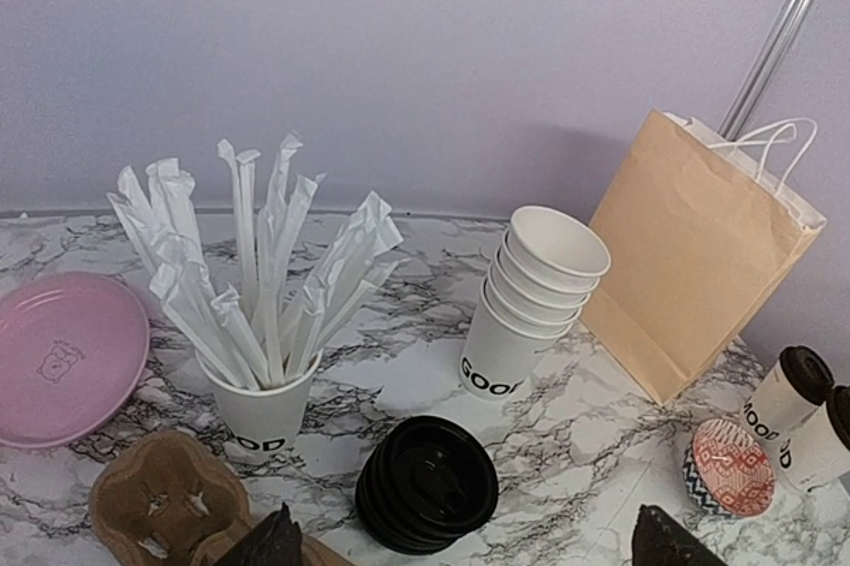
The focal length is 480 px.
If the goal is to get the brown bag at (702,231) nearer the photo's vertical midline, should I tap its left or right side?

right

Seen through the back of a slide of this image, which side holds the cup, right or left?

right

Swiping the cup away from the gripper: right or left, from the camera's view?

left

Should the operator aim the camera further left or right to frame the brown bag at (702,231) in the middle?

right

